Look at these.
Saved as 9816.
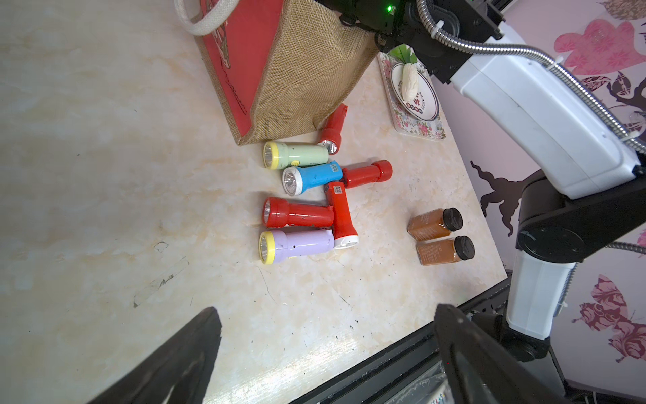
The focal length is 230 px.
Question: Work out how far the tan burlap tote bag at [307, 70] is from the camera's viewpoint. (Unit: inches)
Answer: 12.3 inches

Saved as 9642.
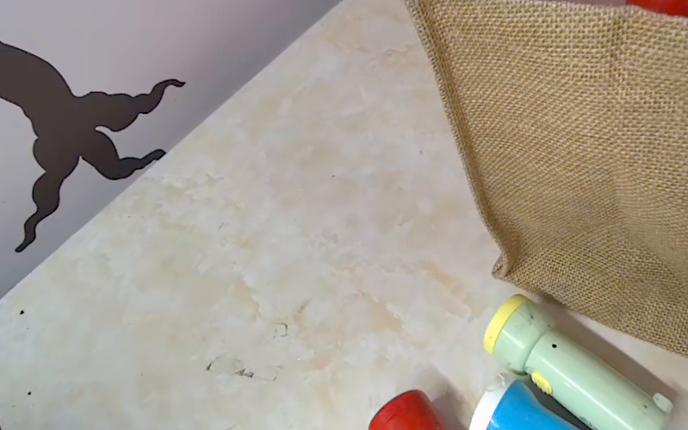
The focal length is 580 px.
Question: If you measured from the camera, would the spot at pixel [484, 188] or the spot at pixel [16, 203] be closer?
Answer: the spot at pixel [484, 188]

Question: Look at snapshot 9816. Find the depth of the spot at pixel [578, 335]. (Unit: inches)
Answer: 23.8 inches

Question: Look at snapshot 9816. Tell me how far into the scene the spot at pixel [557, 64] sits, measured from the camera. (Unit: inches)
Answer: 8.4 inches

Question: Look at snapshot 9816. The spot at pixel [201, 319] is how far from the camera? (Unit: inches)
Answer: 3.4 inches

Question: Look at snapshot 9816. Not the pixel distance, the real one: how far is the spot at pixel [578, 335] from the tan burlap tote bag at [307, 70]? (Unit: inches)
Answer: 36.3 inches

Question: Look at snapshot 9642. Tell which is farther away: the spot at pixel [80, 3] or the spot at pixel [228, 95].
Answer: the spot at pixel [228, 95]

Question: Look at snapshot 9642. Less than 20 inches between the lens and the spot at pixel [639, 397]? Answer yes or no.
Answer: yes

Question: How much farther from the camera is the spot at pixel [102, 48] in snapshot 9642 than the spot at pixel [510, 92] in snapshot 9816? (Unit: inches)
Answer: 17.9 inches

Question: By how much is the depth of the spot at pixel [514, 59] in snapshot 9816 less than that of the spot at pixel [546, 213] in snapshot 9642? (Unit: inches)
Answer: 5.3 inches

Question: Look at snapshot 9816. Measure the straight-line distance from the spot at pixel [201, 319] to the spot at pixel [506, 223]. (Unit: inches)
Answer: 35.3 inches

